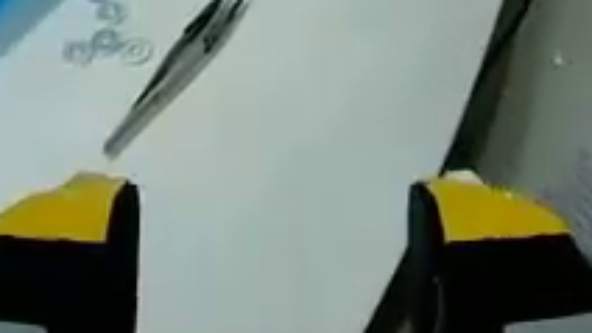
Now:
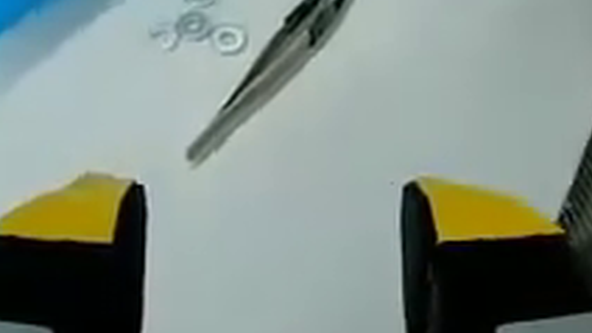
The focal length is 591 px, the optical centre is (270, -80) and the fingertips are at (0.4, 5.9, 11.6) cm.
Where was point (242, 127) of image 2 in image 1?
[149, 125]
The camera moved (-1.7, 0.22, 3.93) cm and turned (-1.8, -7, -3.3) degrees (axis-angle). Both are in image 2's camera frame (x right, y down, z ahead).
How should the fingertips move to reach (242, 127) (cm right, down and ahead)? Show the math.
Same point in image 1: (149, 125)
Lens distortion: too large to triangulate
Depth ≈ 22.1 cm
Right of the camera ≈ -1.1 cm
Down from the camera ≈ 8.1 cm
From the fingertips = (right, down, depth) - fingertips = (-1.1, 8.1, 22.1) - (0.4, 5.9, 11.6) = (-1.5, 2.2, 10.5) cm
Between the fingers? no
